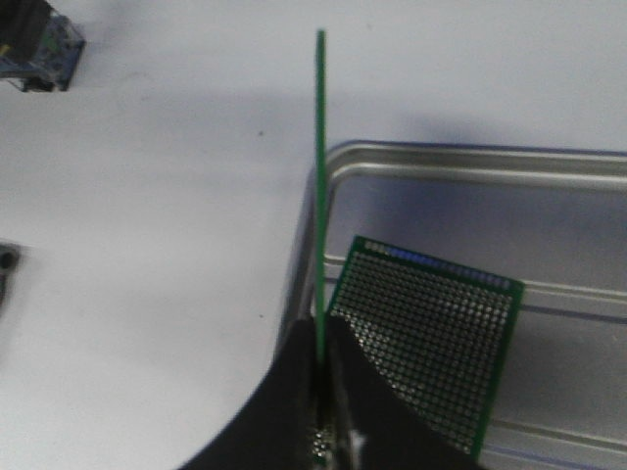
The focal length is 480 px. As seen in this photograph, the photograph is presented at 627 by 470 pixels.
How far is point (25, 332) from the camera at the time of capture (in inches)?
8.12

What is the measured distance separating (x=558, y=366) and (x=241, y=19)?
0.674 feet

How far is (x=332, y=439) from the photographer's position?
9.0 cm

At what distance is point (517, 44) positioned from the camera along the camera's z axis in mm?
200

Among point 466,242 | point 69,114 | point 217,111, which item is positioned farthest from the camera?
point 69,114

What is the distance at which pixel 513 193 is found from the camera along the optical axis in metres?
0.176

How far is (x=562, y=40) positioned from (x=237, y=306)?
168mm

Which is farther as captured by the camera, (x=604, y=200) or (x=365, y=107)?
(x=365, y=107)

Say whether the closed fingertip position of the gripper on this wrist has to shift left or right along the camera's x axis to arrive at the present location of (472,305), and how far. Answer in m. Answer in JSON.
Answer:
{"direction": "right", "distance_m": 0.052}

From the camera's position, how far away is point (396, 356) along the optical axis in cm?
16.4

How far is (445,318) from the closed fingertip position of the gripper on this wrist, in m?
0.064

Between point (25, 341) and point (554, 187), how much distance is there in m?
0.218

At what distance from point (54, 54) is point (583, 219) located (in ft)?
0.814

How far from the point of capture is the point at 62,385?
0.635 ft

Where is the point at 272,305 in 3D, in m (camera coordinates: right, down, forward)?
(-0.014, 0.031, 0.185)

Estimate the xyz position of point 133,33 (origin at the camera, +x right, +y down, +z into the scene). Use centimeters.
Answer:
(-9.3, -10.0, 25.6)

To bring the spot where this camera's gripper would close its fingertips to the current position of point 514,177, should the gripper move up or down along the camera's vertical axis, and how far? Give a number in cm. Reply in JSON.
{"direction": "up", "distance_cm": 4.9}

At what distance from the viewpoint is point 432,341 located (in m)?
0.163

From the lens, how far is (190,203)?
8.28 inches

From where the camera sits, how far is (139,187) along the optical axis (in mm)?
220

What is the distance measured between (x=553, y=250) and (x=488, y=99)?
0.066m

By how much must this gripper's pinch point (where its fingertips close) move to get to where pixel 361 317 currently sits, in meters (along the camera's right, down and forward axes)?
(0.015, 0.002, 0.055)

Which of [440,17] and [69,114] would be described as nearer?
[440,17]

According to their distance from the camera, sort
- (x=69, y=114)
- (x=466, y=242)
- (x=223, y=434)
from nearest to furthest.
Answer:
1. (x=223, y=434)
2. (x=466, y=242)
3. (x=69, y=114)

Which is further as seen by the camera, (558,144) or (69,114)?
(69,114)

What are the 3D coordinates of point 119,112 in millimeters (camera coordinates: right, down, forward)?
(-94, -55, 239)

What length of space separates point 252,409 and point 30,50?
0.740ft
